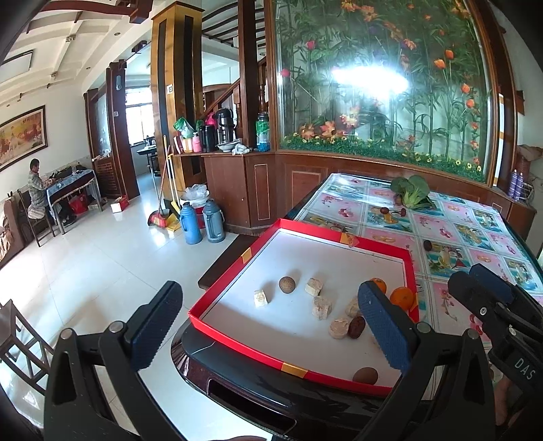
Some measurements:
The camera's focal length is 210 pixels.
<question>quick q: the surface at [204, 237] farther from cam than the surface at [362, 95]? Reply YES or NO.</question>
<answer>YES</answer>
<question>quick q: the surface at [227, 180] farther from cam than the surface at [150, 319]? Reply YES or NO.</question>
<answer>YES</answer>
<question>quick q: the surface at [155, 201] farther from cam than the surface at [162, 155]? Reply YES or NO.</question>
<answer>YES</answer>
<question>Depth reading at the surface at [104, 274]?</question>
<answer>about 1.34 metres</answer>
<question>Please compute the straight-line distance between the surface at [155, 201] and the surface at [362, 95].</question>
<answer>about 2.92 metres</answer>
